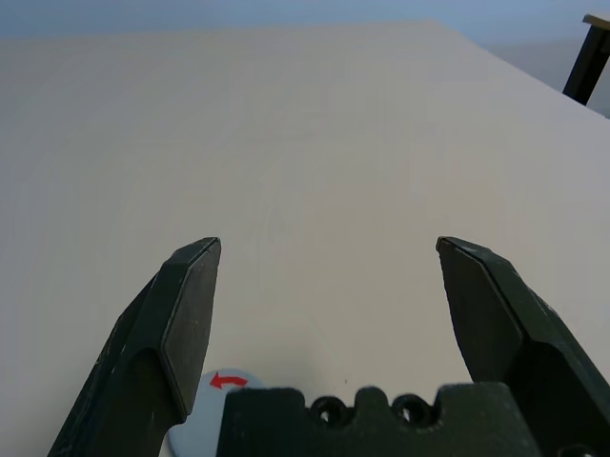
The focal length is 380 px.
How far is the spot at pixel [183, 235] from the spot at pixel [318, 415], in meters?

Approximately 0.260 m.

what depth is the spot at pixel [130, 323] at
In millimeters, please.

Estimated at 83 mm.

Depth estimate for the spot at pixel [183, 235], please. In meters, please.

The spot at pixel [183, 235] sits about 0.301 m away.

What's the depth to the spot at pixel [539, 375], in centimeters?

The depth is 7.8 cm.

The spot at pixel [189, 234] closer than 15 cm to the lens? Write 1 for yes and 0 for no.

0

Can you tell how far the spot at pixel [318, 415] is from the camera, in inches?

The depth is 2.4 in.

